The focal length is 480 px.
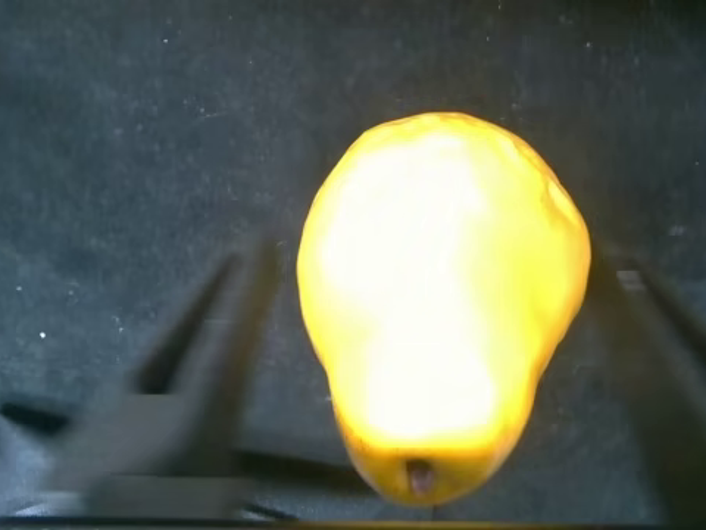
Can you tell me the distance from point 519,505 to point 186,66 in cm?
18.7

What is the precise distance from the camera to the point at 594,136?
0.411ft

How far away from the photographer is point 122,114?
0.136m

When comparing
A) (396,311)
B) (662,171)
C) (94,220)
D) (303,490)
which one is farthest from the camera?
(303,490)

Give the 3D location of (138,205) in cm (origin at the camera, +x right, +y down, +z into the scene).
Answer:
(-6.3, -1.8, 14.6)

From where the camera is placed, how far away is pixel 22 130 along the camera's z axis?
141 mm

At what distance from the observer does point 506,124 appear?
12.6 cm

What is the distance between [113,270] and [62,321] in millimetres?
28

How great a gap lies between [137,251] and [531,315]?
11.9 cm

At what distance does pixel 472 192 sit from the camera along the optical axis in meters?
0.088

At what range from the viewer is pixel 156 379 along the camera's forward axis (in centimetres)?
8.4

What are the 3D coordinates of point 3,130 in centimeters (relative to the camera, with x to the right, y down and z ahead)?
(-9.7, -3.8, 14.1)

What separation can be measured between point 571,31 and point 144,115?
11.5 centimetres

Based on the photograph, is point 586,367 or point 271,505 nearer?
point 586,367

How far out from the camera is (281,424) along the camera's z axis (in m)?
0.172

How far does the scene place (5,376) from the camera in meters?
0.174

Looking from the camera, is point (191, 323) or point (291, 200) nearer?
point (191, 323)

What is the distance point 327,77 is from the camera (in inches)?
5.00

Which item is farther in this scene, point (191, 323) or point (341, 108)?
point (341, 108)

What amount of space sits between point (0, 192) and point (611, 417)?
20.8 centimetres

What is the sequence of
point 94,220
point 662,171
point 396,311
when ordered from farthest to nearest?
1. point 94,220
2. point 662,171
3. point 396,311

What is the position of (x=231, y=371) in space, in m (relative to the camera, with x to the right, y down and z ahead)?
(-0.022, 0.020, 0.090)

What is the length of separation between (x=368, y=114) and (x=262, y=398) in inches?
4.00
